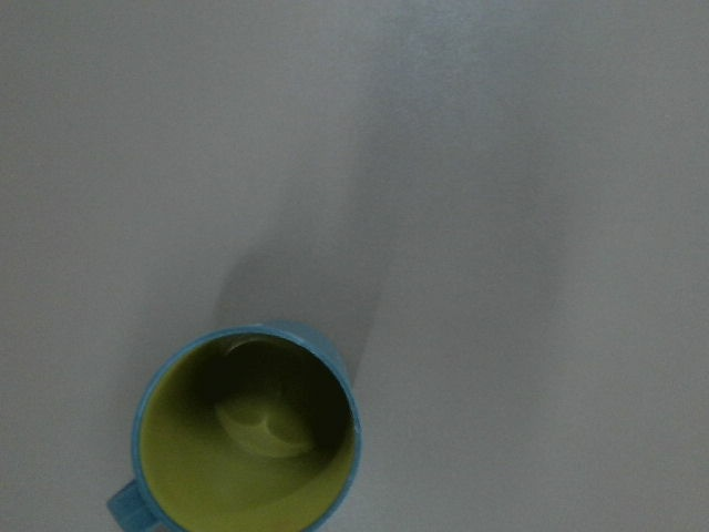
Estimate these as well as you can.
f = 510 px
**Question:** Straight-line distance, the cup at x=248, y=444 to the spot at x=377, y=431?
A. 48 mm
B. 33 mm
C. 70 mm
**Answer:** C.

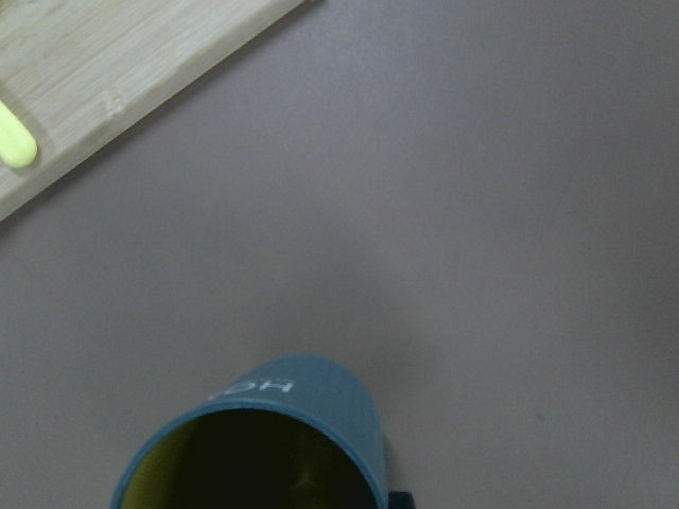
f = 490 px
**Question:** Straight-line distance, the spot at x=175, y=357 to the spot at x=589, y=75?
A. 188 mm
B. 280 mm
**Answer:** B.

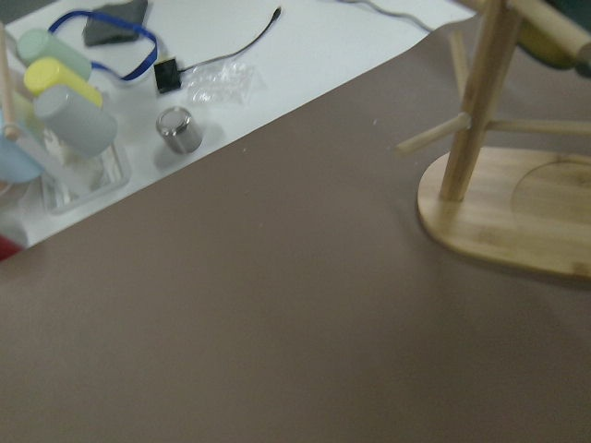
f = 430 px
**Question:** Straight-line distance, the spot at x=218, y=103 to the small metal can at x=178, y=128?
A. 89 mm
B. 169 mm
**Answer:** A.

